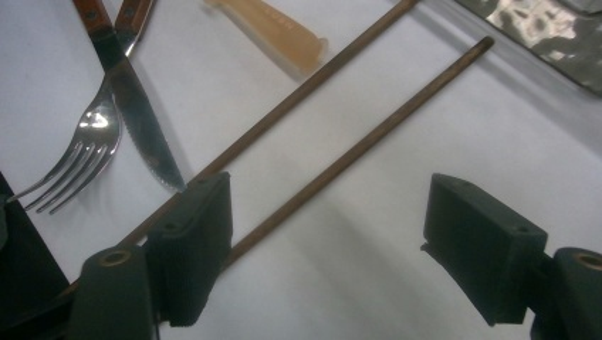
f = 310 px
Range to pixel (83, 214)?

Its depth is about 14.4 centimetres.

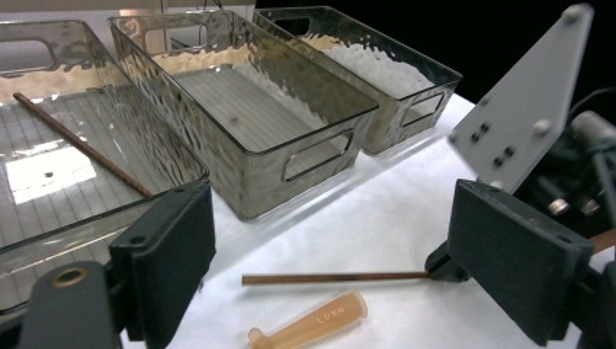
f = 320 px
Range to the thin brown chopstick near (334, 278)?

Its depth is about 23.5 centimetres.

